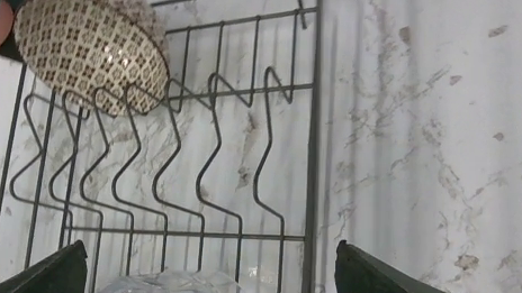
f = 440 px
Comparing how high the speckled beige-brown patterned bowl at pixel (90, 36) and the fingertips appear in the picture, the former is higher.
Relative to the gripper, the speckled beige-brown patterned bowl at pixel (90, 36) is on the left.
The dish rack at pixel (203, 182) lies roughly 21 cm from the fingertips.
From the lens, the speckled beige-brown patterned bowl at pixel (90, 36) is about 30 cm away.
